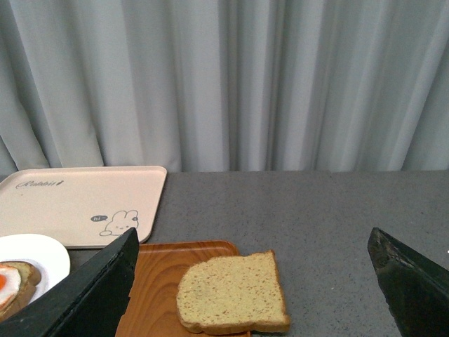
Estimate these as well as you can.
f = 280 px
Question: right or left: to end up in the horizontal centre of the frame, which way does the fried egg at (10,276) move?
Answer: Right.

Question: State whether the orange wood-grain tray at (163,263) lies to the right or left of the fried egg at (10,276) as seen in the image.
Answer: Right.

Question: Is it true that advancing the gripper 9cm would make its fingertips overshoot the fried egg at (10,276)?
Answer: Nope.

